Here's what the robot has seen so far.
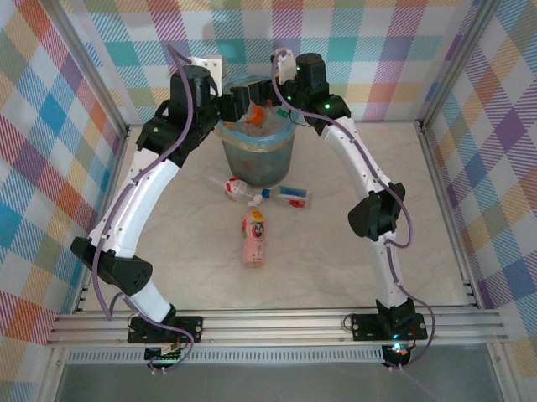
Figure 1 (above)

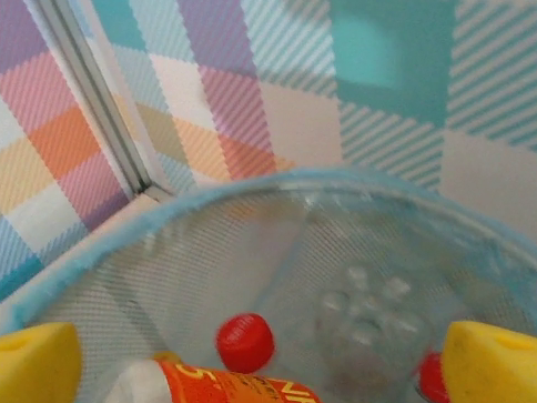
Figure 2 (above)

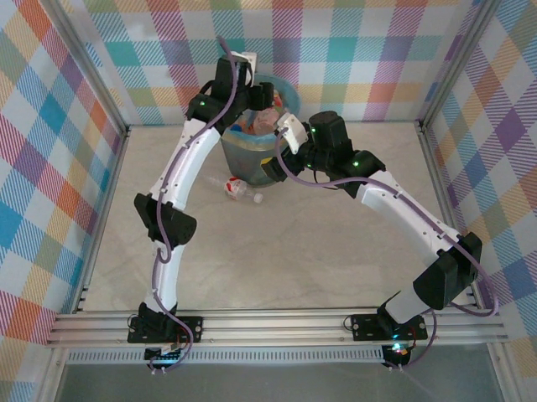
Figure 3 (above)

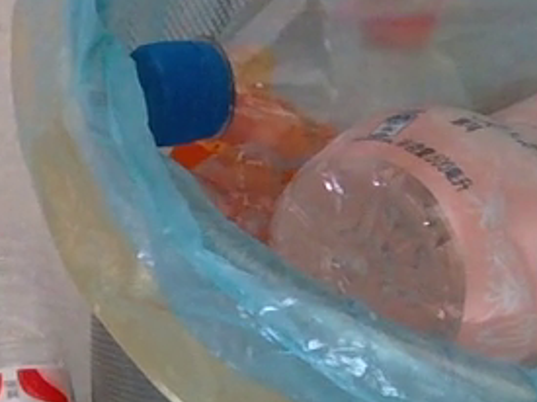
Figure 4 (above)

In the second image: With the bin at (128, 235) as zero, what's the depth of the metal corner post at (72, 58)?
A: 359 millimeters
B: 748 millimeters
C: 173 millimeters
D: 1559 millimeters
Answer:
A
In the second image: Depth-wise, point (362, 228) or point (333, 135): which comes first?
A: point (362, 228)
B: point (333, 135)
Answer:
A
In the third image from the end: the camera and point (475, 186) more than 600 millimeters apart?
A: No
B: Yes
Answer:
A
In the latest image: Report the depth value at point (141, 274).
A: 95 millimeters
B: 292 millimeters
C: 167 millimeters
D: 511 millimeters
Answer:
C
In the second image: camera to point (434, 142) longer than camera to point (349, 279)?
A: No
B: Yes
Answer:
B
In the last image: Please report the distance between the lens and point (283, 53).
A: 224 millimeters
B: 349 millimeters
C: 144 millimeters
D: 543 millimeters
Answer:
B
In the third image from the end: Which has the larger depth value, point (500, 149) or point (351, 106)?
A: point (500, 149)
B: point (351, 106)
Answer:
B
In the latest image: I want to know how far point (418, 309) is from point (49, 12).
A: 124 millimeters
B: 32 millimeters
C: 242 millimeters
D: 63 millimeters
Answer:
A
